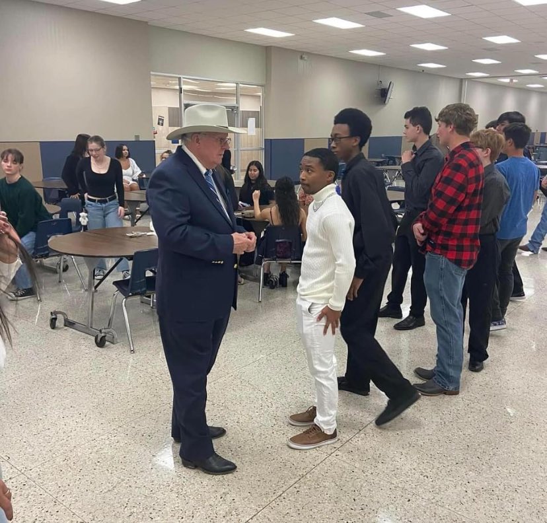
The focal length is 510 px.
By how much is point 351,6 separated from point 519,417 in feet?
25.2

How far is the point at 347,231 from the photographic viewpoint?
2213 mm

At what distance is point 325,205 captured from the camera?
2.27 m

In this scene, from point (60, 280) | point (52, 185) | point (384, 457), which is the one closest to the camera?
point (384, 457)

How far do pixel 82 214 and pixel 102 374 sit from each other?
218 cm

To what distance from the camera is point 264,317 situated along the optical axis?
4430mm

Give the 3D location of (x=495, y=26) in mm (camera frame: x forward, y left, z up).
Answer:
(10117, -4416, 4678)

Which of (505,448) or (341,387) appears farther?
(341,387)

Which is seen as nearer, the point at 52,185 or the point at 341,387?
the point at 341,387

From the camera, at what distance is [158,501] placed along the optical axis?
2158 mm

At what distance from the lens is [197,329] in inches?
84.3

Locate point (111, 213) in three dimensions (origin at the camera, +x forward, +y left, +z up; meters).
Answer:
(5.30, 1.69, 0.50)

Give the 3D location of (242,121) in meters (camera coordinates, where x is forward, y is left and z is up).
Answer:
(12.64, 0.78, 3.48)

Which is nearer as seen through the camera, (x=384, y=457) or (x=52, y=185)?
(x=384, y=457)

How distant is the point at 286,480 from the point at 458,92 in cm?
2049

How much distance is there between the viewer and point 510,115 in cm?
461

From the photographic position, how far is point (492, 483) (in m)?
2.29

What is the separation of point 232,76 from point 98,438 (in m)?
10.6

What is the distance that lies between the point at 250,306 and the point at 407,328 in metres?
1.44

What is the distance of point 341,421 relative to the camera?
279 cm

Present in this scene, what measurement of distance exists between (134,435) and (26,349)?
59.6 inches

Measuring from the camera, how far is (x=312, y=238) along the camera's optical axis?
2316 mm

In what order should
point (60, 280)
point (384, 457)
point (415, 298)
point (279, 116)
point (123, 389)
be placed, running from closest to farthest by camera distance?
point (384, 457) < point (123, 389) < point (415, 298) < point (60, 280) < point (279, 116)
